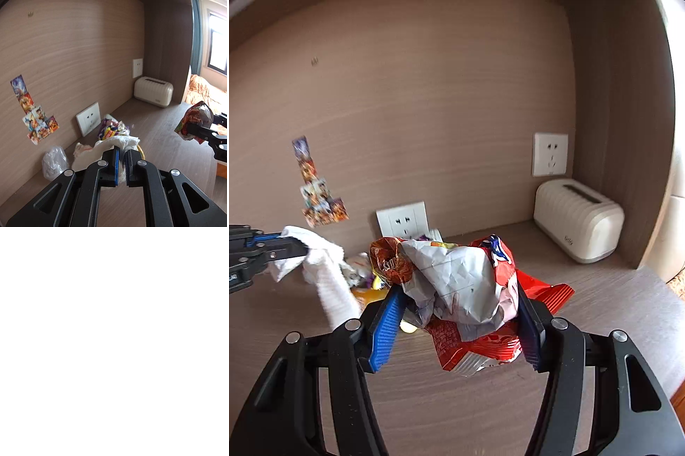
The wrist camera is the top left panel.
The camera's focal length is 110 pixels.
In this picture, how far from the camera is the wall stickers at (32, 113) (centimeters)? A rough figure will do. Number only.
19
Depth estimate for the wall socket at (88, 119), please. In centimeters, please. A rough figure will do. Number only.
32
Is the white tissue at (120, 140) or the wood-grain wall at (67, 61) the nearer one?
white tissue
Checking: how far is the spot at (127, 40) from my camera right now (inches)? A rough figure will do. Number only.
13
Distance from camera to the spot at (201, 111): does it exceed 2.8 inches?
yes
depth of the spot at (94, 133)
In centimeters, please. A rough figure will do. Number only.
35
